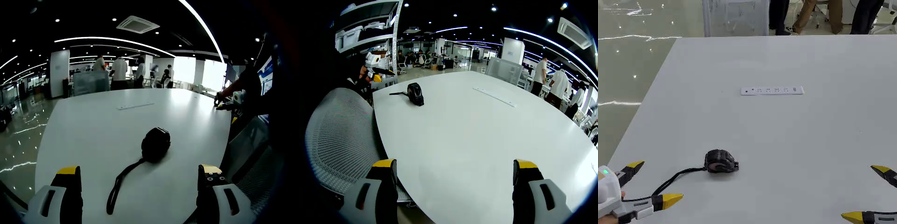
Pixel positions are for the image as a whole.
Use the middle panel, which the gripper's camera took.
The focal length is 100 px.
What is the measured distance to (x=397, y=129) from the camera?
29.1 cm

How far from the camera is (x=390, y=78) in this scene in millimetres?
980

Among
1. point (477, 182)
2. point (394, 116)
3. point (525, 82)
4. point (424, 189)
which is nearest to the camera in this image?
point (424, 189)

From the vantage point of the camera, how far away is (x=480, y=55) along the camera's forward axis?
5.28 m

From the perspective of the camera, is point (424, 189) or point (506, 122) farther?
point (506, 122)

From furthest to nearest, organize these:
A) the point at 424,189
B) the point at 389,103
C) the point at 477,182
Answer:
the point at 389,103, the point at 477,182, the point at 424,189

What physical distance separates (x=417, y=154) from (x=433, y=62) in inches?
208.05

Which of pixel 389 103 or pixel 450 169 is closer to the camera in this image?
pixel 450 169

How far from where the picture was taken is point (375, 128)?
0.970 feet

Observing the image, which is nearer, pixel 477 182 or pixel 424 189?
pixel 424 189

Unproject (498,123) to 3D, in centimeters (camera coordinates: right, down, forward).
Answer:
(18.4, 3.4, 35.8)

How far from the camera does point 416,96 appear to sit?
0.39 m

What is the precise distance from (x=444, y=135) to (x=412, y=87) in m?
0.25

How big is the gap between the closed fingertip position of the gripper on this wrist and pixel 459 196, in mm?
109

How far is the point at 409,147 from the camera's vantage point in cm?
24.2

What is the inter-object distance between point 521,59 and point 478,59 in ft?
8.53

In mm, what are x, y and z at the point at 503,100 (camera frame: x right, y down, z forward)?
(310, -83, 538)

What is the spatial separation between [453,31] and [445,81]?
247.01 inches

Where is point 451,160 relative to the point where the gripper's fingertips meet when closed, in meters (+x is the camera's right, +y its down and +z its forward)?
(-0.006, 0.050, 0.101)

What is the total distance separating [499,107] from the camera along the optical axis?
469 mm

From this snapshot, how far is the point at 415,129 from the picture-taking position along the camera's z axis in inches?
11.77

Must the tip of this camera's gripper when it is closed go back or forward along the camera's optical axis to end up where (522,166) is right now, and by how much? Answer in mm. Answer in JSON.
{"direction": "back", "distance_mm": 50}

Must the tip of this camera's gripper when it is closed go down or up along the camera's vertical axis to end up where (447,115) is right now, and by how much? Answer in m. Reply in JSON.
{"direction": "up", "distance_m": 0.059}

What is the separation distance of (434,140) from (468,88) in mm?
468

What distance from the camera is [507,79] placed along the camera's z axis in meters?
1.04

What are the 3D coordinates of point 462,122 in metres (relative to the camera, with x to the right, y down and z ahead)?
(0.038, 0.027, 0.349)

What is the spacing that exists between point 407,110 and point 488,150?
13.35 inches
